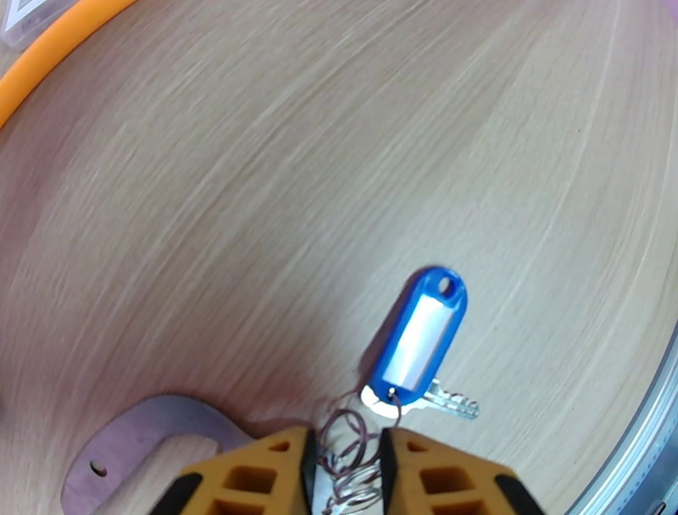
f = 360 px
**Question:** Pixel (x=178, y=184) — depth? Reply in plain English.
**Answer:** From the viewpoint of this photo, pixel (x=178, y=184) is 9.0 cm away.

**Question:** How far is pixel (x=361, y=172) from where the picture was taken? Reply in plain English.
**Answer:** The distance between the lens and pixel (x=361, y=172) is 10.3 cm.

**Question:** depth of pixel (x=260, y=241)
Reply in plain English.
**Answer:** The estimated depth of pixel (x=260, y=241) from the camera is 9.8 cm.

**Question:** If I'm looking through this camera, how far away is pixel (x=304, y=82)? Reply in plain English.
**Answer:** Measured from the camera, pixel (x=304, y=82) is 9.5 cm away.

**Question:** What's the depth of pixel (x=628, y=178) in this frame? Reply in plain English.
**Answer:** The camera depth at pixel (x=628, y=178) is 13.8 cm.

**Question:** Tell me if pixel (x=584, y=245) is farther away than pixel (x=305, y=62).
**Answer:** Yes.

